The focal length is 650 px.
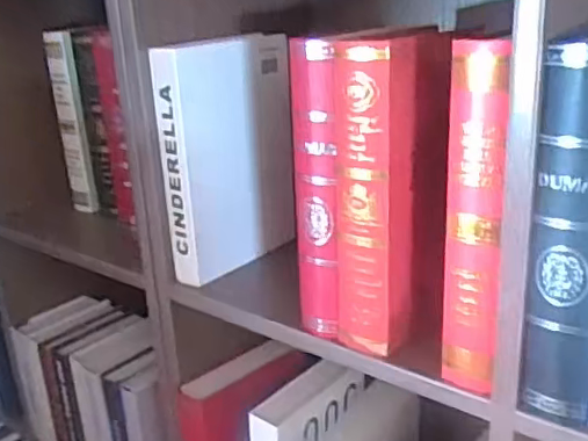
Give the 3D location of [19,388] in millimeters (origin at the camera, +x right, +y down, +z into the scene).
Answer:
(-441, 269, 1030)

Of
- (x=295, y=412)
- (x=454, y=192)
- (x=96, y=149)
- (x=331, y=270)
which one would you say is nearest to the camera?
(x=454, y=192)

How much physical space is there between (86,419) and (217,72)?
1.821 ft

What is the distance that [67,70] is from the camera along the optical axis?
2.969ft

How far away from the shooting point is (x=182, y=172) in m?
0.678

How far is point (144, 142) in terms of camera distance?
26.56 inches

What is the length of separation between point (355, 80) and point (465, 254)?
0.159m

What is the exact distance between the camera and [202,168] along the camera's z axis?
0.691m

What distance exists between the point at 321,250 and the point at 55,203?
624mm

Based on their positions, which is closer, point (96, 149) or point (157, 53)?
point (157, 53)

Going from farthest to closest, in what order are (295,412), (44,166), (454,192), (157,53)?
(44,166), (295,412), (157,53), (454,192)

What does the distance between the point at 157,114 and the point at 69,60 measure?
0.304 meters

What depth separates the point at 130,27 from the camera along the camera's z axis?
0.642 metres

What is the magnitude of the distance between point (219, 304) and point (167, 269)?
0.072 metres

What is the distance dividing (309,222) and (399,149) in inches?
4.49

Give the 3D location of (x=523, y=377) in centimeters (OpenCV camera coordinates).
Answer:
(17.2, 11.8, 49.4)

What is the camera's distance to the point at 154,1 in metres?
0.649

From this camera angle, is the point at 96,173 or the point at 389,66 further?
the point at 96,173

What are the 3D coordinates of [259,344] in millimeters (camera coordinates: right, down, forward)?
(-41, 146, 767)

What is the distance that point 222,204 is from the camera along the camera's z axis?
0.724 m

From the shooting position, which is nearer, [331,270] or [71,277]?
[331,270]

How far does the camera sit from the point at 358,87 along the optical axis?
20.01 inches

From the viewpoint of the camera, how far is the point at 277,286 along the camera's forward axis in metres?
0.783
